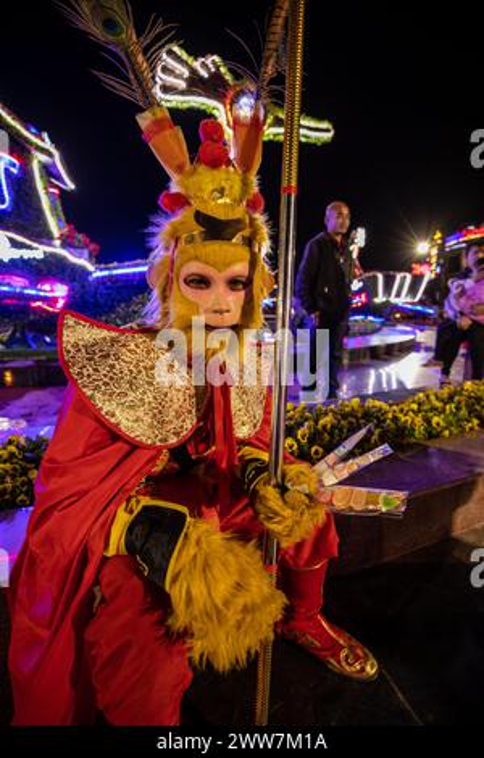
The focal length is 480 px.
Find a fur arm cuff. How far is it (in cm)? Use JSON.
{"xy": [221, 597], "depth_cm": 82.5}
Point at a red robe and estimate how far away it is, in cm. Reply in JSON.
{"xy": [78, 557], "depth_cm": 94.7}
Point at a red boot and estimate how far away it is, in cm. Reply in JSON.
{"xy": [318, 626], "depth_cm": 130.0}
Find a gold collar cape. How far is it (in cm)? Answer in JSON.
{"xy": [139, 387], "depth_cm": 108.8}
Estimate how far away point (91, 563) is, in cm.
94.1
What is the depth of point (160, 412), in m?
1.101
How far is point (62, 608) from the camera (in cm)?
95.9
